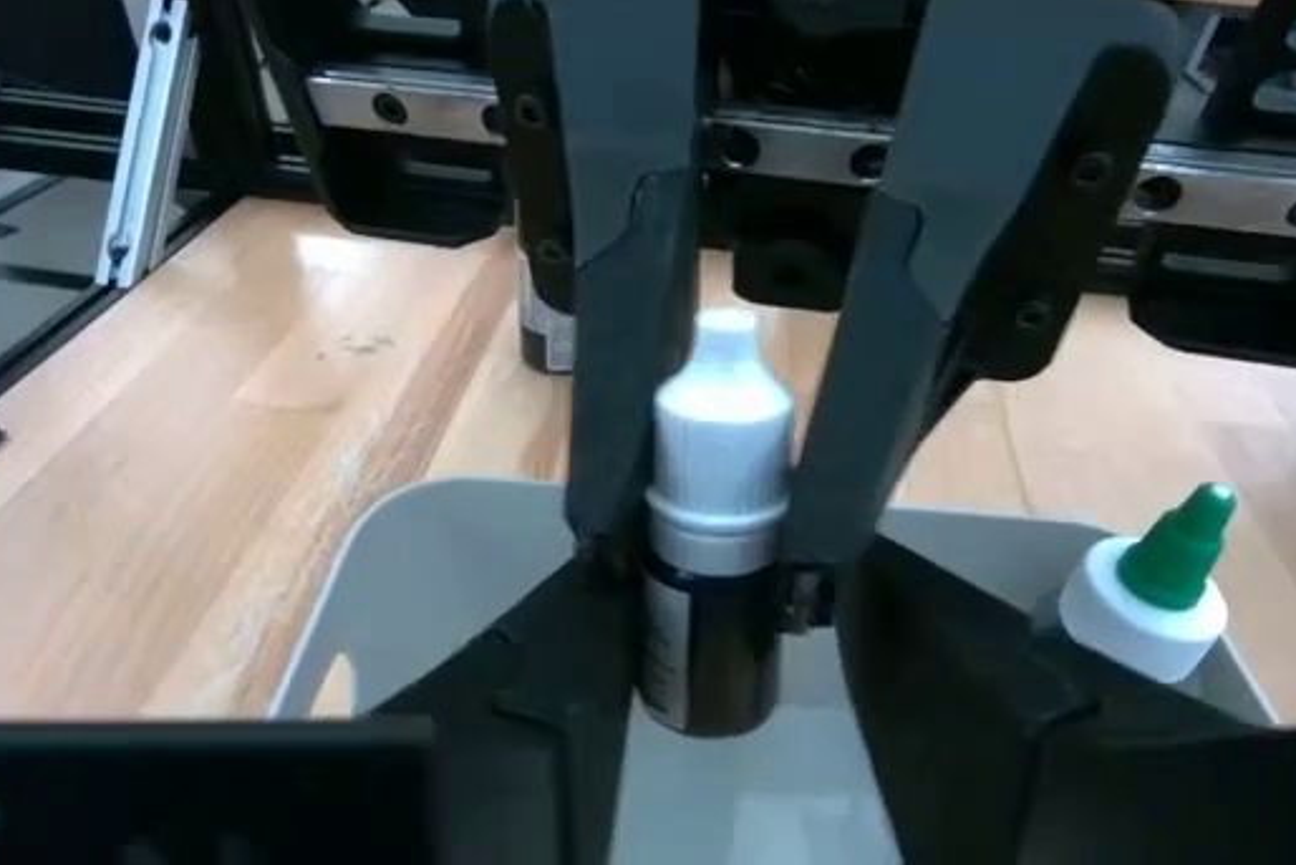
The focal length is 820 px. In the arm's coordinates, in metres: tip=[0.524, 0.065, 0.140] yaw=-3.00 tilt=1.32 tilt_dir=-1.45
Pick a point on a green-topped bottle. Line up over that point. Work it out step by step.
Green-topped bottle: pixel (1158, 576)
Spot straight below the gripper: (738, 553)
Error right in the picture: about 0.086 m
Error up in the picture: about 0.029 m (measured parallel to the ground, though from here the point appears below the landing spot)
Picture right, in the arm's axes = (cos(yaw), sin(yaw)) = (cos(-3.00), sin(-3.00)) = (-0.990, -0.141)
Picture up, in the arm's axes = (-sin(yaw), cos(yaw)) = (0.141, -0.990)
Move = error right * picture right + error up * picture up = 0.086 * (-0.990, -0.141) + 0.029 * (0.141, -0.990) = (-0.081, -0.041) m
Goal = tip + move = (0.524, 0.065) + (-0.081, -0.041) = (0.443, 0.024) m
Distance to move = sqrt((-0.081)^2 + (-0.041)^2) = 0.091 m
Lined up to begin with (within 0.02 m)? 0.091 >= 0.02, so no
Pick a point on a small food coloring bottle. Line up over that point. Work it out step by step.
Small food coloring bottle: pixel (717, 551)
Spot straight below the gripper: (738, 553)
Error right in the picture: about -0.005 m
Error up in the picture: about -0.016 m
Picture right, in the arm's axes = (cos(yaw), sin(yaw)) = (cos(-3.00), sin(-3.00)) = (-0.990, -0.141)
Picture up, in the arm's axes = (-sin(yaw), cos(yaw)) = (0.141, -0.990)
Move = error right * picture right + error up * picture up = -0.005 * (-0.990, -0.141) + (-0.016) * (0.141, -0.990) = (0.003, 0.017) m
Goal = tip + move = (0.524, 0.065) + (0.003, 0.017) = (0.527, 0.082) m
Distance to move = sqrt(0.003^2 + 0.017^2) = 0.017 m
Lined up to begin with (within 0.02 m)? 0.017 < 0.02, so yes
